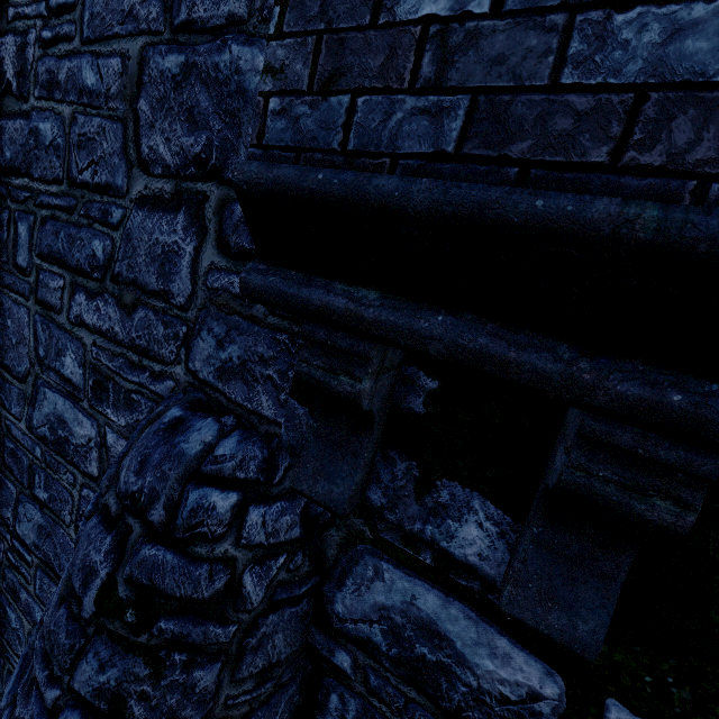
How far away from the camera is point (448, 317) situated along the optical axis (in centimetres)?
116

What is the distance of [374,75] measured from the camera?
1.16 metres

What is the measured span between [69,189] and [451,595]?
389cm

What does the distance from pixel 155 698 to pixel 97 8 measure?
168 inches

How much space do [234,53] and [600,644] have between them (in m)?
3.17

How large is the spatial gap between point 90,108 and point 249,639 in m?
3.69

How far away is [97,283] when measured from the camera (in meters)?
2.80

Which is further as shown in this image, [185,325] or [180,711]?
[185,325]

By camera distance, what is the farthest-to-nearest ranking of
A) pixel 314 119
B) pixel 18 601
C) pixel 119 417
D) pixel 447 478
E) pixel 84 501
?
pixel 18 601
pixel 84 501
pixel 119 417
pixel 447 478
pixel 314 119

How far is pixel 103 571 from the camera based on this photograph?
1.76 meters

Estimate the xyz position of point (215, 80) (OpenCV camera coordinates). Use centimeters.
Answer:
(-85, -164, 211)

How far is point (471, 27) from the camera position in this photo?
3.33 feet

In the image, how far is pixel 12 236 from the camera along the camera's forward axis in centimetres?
339

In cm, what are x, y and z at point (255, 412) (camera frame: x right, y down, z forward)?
(-61, 32, 213)

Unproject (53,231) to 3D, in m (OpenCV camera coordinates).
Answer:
(-2.59, -1.08, 3.05)

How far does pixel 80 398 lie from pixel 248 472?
2.09m

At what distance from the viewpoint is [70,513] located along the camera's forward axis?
3225 millimetres

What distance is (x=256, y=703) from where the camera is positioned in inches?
72.2

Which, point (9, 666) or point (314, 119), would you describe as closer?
point (314, 119)

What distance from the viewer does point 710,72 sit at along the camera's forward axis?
793 mm

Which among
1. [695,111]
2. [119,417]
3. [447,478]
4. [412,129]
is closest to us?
[695,111]

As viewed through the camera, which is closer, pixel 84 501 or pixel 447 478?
pixel 447 478

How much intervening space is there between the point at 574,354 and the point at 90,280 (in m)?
3.34
